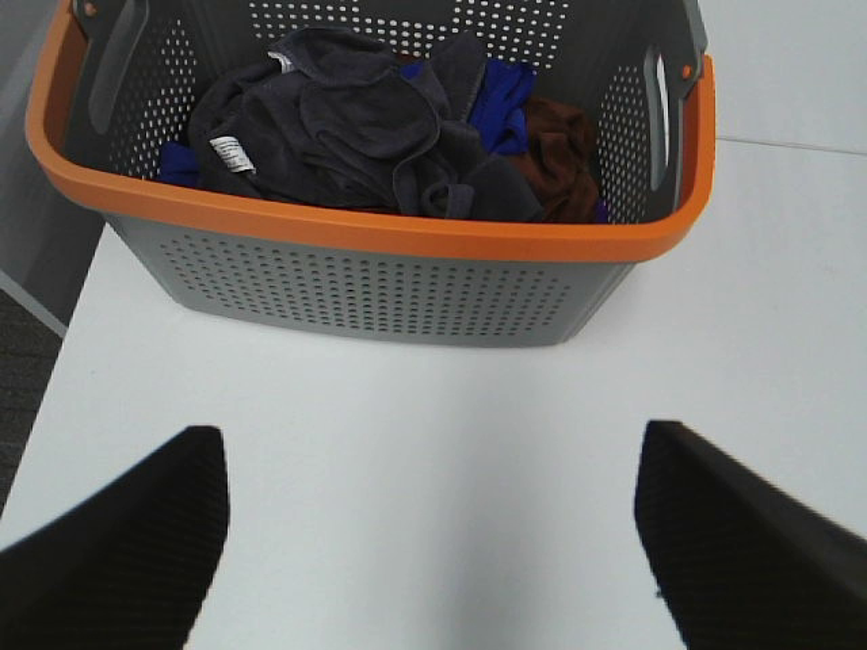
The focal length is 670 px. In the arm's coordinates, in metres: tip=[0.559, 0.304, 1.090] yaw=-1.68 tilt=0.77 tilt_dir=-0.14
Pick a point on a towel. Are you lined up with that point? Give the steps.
Towel: at (337, 130)
Going straight down, the gripper lands at: (401, 553)
Error right in the image ≈ -0.053 m
Error up in the image ≈ 0.276 m
Image right, in the arm's axes = (cos(yaw), sin(yaw)) = (cos(-1.68), sin(-1.68)) = (-0.109, -0.994)
Image up, in the arm's axes = (-sin(yaw), cos(yaw)) = (0.994, -0.109)
Move = error right × image right + error up × image up = -0.053 × (-0.109, -0.994) + 0.276 × (0.994, -0.109) = (0.280, 0.023) m
Goal = tip + move = (0.559, 0.304) + (0.280, 0.023) = (0.839, 0.327) m
Length of the move = √(0.280² + 0.023²) = 0.281 m
Lined up (within 0.02 m)? 0.281 ≥ 0.02, so no
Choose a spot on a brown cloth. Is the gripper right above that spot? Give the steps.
Brown cloth: at (562, 149)
Going straight down, the gripper lands at: (401, 553)
Error right in the image ≈ 0.114 m
Error up in the image ≈ 0.285 m
Image right, in the arm's axes = (cos(yaw), sin(yaw)) = (cos(-1.68), sin(-1.68)) = (-0.109, -0.994)
Image up, in the arm's axes = (-sin(yaw), cos(yaw)) = (0.994, -0.109)
Move = error right × image right + error up × image up = 0.114 × (-0.109, -0.994) + 0.285 × (0.994, -0.109) = (0.271, -0.144) m
Goal = tip + move = (0.559, 0.304) + (0.271, -0.144) = (0.830, 0.160) m
Length of the move = √(0.271² + (-0.144)²) = 0.307 m
Lined up (within 0.02 m)? 0.307 ≥ 0.02, so no
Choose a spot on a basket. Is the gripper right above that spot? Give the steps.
Basket: at (379, 233)
Going straight down, the gripper lands at: (401, 553)
Error right in the image ≈ -0.018 m
Error up in the image ≈ 0.144 m
Image right, in the arm's axes = (cos(yaw), sin(yaw)) = (cos(-1.68), sin(-1.68)) = (-0.109, -0.994)
Image up, in the arm's axes = (-sin(yaw), cos(yaw)) = (0.994, -0.109)
Move = error right × image right + error up × image up = -0.018 × (-0.109, -0.994) + 0.144 × (0.994, -0.109) = (0.145, 0.002) m
Goal = tip + move = (0.559, 0.304) + (0.145, 0.002) = (0.704, 0.306) m
Length of the move = √(0.145² + 0.002²) = 0.145 m
Lined up (within 0.02 m)? 0.145 ≥ 0.02, so no
